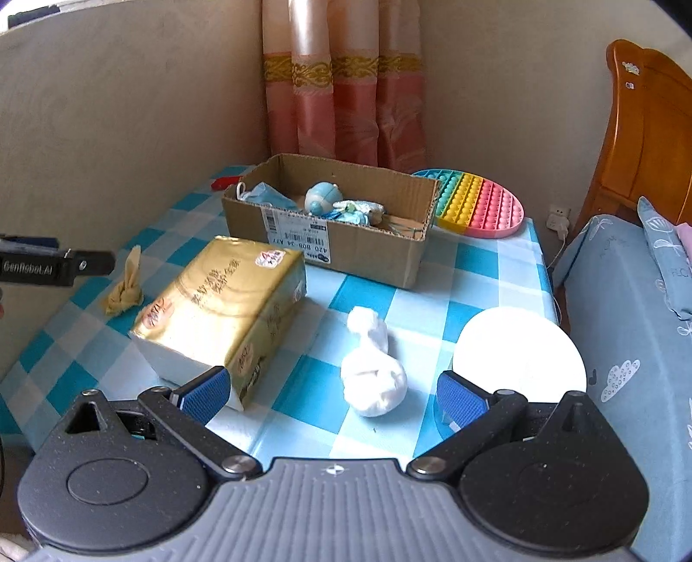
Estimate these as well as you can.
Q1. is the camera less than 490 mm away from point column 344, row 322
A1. Yep.

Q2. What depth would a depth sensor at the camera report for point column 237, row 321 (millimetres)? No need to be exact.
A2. Approx. 217 mm.

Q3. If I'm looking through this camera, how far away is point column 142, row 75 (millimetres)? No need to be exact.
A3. Approx. 316 mm.

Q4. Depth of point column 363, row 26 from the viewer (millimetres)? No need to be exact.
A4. Approx. 453 mm.

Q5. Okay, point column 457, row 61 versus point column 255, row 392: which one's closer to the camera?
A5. Point column 255, row 392.

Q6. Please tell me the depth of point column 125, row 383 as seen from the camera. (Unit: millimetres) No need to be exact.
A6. Approx. 241 mm.

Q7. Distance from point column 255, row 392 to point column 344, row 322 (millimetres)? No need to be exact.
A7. Approx. 103 mm.

